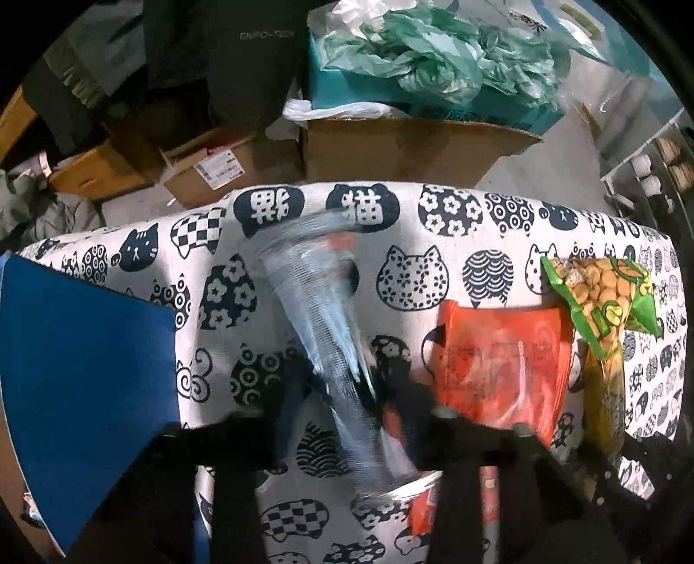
Give me the depth of the long silver snack packet at (321, 321). Measure in meters.
About 0.109 m
Could you estimate how far the spot at pixel (542, 372) is from the camera in meters?
About 0.112 m
I'd like the distance from the camera to the spot at pixel (472, 280). Measure in meters.
About 0.145 m
How far off is the spot at pixel (169, 418) from whoever took this picture in meters?
About 0.110 m
How far would I have to move to get from the long silver snack packet at (321, 321) to the spot at pixel (491, 247) in a straight line in meters?
About 0.112 m
